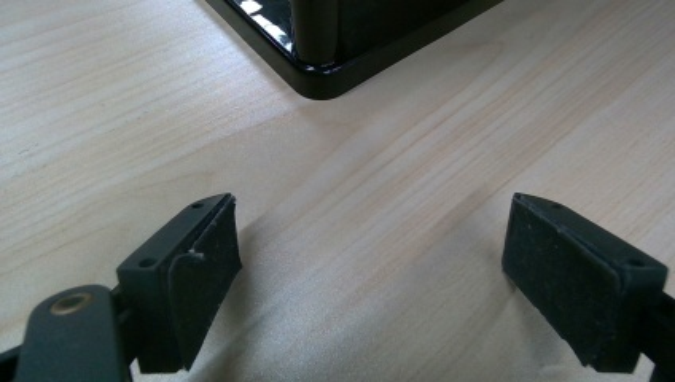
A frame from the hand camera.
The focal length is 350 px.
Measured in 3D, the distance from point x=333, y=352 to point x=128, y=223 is 0.074 m.
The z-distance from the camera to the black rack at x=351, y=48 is 0.128 m.
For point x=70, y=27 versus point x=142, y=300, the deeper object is point x=70, y=27.
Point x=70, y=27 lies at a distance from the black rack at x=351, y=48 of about 0.126 m.
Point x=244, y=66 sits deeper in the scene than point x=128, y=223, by 0.033 m.
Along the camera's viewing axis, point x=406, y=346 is 0.092 m out.
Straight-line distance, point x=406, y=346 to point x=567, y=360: 0.043 m.
